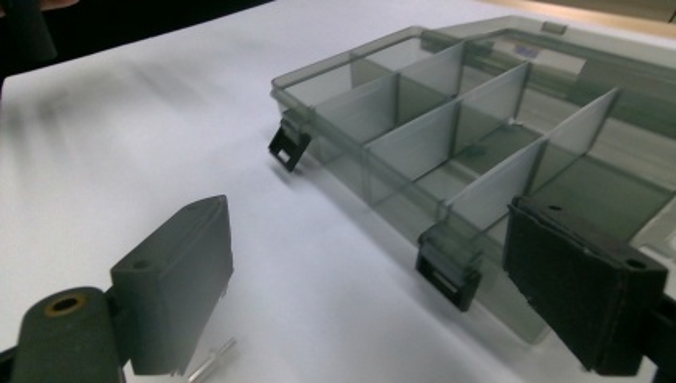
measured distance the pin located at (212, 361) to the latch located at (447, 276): 3.8 inches.
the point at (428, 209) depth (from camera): 5.3 inches.
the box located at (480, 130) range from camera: 7.0 inches.
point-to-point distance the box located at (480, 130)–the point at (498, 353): 4.2 inches.
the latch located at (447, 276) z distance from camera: 5.3 inches.
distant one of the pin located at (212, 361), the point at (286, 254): The point at (286, 254).
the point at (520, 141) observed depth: 6.3 inches.
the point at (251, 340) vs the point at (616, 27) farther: The point at (616, 27).
